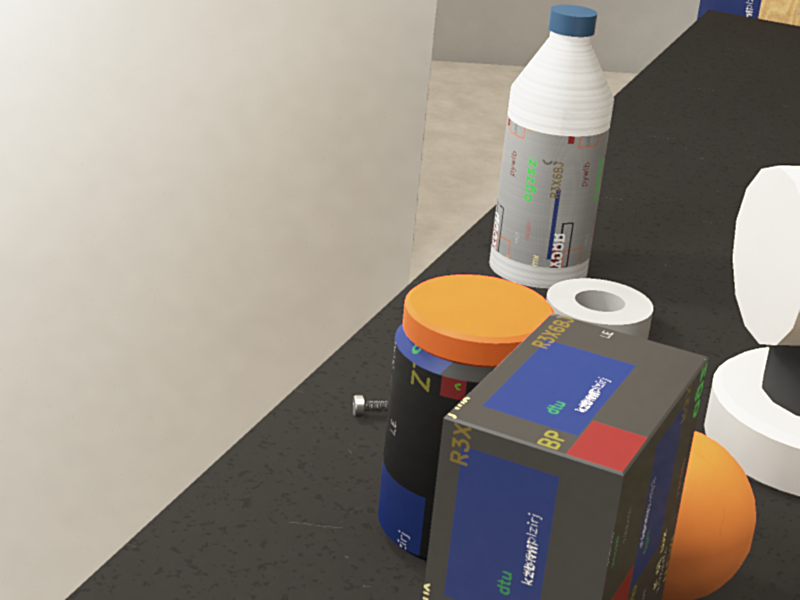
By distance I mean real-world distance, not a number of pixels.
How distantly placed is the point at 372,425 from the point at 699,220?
424 millimetres

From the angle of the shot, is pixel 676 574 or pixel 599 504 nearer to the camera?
pixel 599 504

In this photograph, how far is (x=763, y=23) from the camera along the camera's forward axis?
172.9 cm

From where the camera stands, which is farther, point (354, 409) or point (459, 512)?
point (354, 409)

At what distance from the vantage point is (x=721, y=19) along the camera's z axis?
1.729 metres

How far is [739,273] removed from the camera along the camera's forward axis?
818 mm

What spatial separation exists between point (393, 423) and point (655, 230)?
18.76 inches

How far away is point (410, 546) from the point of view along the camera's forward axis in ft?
2.309

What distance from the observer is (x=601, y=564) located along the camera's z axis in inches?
19.20

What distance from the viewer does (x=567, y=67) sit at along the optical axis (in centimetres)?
95.5

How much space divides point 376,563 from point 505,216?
13.98 inches

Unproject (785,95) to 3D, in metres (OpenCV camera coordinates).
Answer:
(0.375, -0.199, 1.471)

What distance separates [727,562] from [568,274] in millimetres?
368

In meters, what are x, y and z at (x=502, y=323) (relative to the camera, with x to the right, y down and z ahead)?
(0.045, 0.010, 0.668)

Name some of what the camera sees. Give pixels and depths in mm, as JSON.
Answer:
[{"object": "bottle", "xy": [553, 157], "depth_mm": 967}]

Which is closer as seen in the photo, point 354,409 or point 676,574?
point 676,574

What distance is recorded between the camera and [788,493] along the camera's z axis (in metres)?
0.789

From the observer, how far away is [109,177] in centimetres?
128.1
